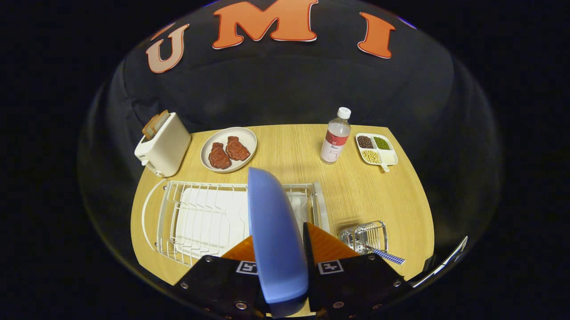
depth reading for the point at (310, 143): 467mm
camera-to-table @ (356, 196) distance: 361mm
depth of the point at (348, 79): 397mm
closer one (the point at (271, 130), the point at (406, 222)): The point at (406, 222)
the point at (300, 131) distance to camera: 499mm
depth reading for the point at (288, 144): 464mm
